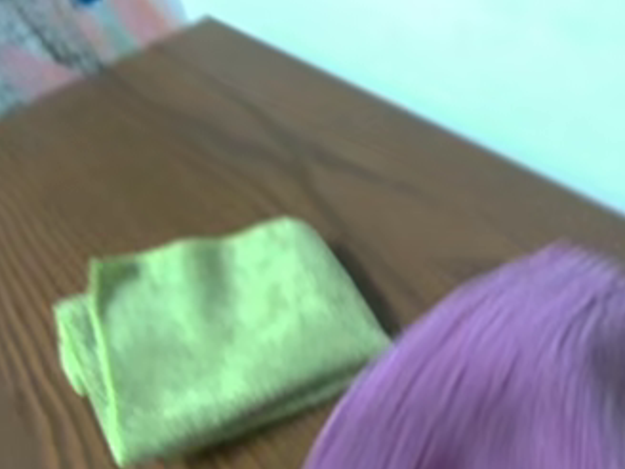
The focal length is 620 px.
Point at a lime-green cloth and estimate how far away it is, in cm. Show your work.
Location: (220, 330)
Edge pixels: (67, 375), (361, 295)
Size in the image = √((361 − 67)² + (375 − 295)²) = 305 px
Real size ≈ 15.7 cm
Depth = focal length × real size / size in the image = 620 × 15.7 / 305 = 31.9 cm
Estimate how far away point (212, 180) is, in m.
0.487
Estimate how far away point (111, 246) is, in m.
0.452
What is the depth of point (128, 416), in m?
0.293
